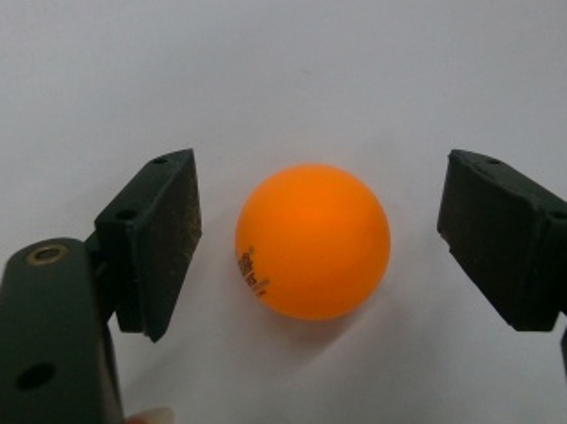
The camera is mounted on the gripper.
> width of the ball?
3.6 centimeters
> How far is the ball from where the picture was taken?
8.4 centimeters
